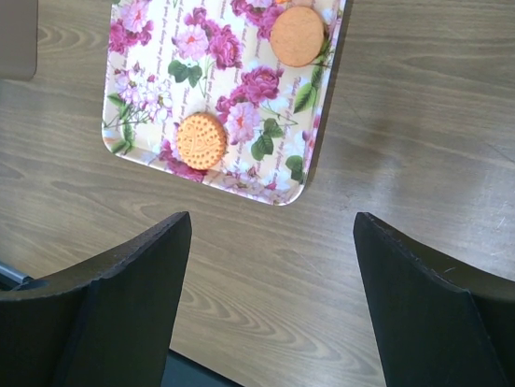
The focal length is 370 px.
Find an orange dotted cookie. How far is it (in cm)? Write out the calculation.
Location: (200, 134)
Edge pixels: (201, 113), (201, 169)
Apparent span = 169 − 113 = 56 px
Physical span ≈ 4.8 cm
Depth = focal length × physical span / apparent span = 370 × 4.8 / 56 = 31.7 cm
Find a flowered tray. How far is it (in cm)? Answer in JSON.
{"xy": [196, 14], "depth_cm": 31.0}
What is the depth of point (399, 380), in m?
0.096
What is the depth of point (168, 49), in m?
0.327
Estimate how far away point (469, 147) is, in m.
0.247
